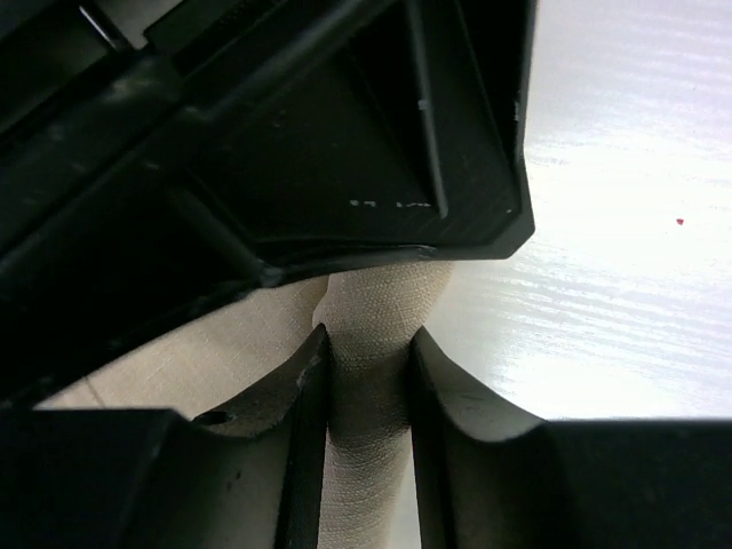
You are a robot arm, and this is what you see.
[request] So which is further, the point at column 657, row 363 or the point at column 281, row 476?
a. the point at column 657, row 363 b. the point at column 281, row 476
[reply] a. the point at column 657, row 363
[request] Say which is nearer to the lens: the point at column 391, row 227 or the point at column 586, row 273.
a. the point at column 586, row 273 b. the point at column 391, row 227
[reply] b. the point at column 391, row 227
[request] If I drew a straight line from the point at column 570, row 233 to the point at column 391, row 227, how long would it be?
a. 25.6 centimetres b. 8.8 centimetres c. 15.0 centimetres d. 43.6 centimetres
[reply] b. 8.8 centimetres
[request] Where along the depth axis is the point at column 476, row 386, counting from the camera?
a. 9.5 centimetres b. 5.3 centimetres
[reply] a. 9.5 centimetres
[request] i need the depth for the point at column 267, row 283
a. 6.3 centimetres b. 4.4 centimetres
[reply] a. 6.3 centimetres
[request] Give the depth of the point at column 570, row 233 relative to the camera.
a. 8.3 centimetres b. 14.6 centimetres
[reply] b. 14.6 centimetres
